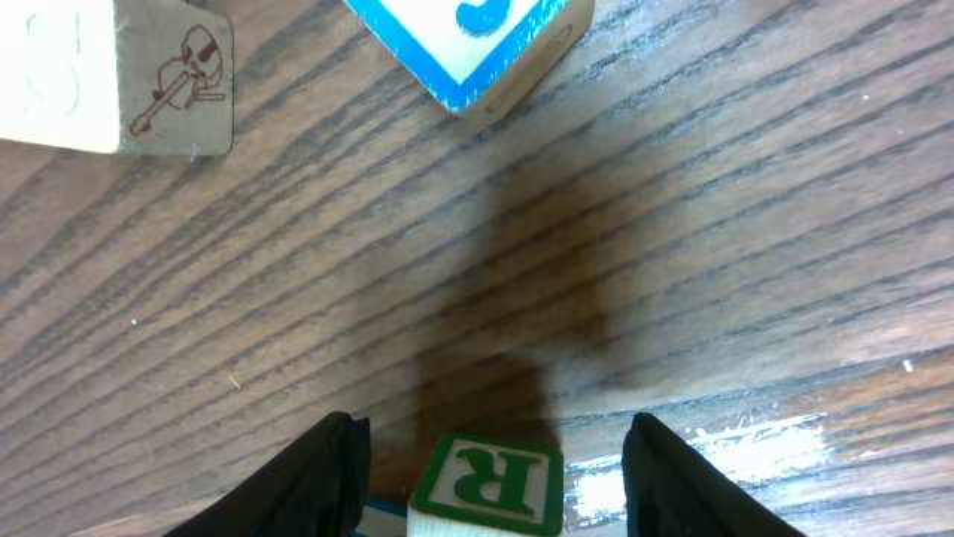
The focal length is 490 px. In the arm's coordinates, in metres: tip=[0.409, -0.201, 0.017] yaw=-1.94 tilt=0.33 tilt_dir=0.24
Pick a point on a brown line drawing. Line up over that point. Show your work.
Brown line drawing: at (194, 67)
Where the gripper would land: (491, 394)
Gap right in the image ≈ -0.060 m
Gap up in the image ≈ 0.072 m
Image right, in the arm's axes = (cos(yaw), sin(yaw)) = (cos(-1.94), sin(-1.94)) = (-0.361, -0.933)
Image up, in the arm's axes = (-sin(yaw), cos(yaw)) = (0.933, -0.361)
Move = gap right · image right + gap up · image up = -0.060 · (-0.361, -0.933) + 0.072 · (0.933, -0.361) = (0.089, 0.030) m
New position = tip + move = (0.409, -0.201) + (0.089, 0.030) = (0.498, -0.171) m
Distance to move = √(0.089² + 0.030²) = 0.094 m
Lined up already (within 0.02 m)? 0.094 ≥ 0.02, so no
